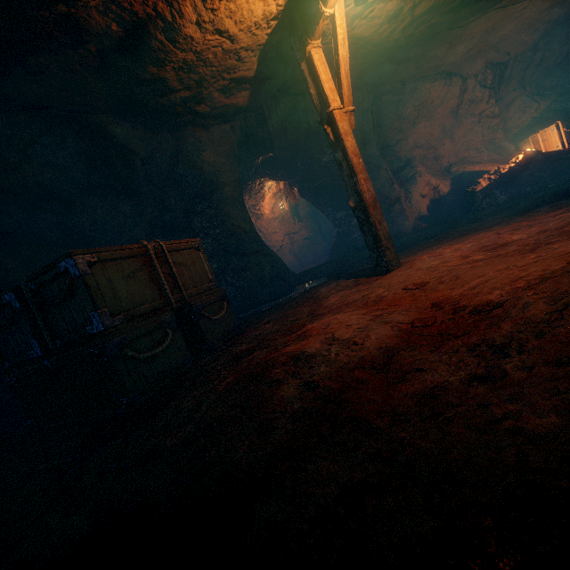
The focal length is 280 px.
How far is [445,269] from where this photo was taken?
3.43m

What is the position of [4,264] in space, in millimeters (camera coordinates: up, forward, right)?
(374, 5312, -5238)

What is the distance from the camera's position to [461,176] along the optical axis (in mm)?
12336

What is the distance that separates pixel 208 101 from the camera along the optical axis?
20.8 feet

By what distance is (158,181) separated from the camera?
7.57 metres

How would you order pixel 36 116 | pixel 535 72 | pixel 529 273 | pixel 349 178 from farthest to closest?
pixel 535 72 > pixel 36 116 > pixel 349 178 > pixel 529 273

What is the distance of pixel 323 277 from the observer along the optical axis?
8.52m

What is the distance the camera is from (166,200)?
798 cm

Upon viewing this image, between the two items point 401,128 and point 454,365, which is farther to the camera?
point 401,128

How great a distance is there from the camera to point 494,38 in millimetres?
9398

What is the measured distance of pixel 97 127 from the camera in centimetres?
614

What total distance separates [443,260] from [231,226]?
562cm

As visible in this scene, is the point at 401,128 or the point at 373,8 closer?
the point at 373,8

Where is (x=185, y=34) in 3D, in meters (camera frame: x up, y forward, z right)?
(3.83, 4.36, -1.52)

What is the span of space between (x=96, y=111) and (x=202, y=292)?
4.86m

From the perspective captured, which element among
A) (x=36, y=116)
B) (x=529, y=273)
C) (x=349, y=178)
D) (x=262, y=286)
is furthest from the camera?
(x=262, y=286)

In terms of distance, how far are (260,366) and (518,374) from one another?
5.33 feet

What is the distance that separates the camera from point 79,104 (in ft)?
18.2

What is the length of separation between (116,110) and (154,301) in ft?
17.0

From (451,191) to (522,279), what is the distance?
11885 millimetres

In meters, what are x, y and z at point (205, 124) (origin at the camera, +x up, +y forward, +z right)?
(4.06, 7.20, -2.01)

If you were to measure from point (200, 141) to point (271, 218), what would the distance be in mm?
10829

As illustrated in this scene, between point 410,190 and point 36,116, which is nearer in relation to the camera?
point 36,116
